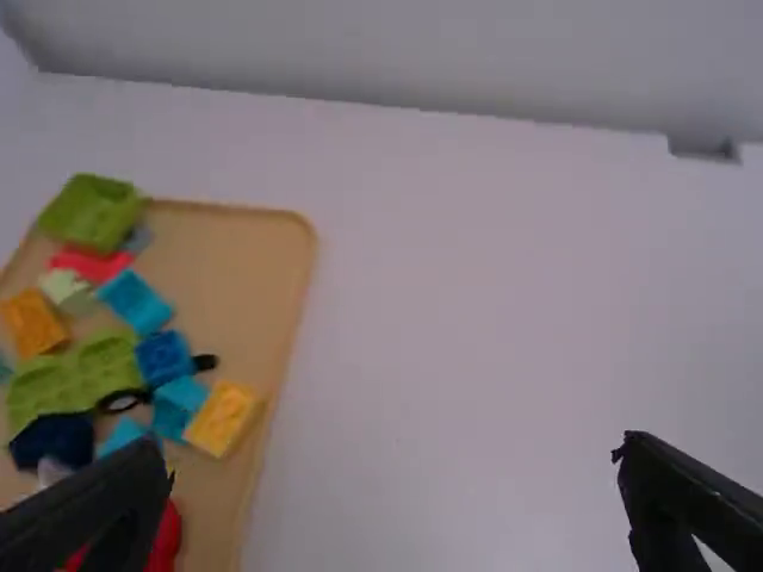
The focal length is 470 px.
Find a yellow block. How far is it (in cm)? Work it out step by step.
Position in the image: (222, 421)
Edge pixels: (203, 405), (245, 431)
Span in the image = sqrt((245 - 203)**2 + (431 - 405)**2) = 49 px
Physical span ~ 3.5 cm
Depth = focal length * physical span / span in the image = 470 * 3.5 / 49 = 33.6 cm
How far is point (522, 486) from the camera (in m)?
0.316
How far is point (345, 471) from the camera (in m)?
0.324
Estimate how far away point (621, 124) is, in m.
0.498
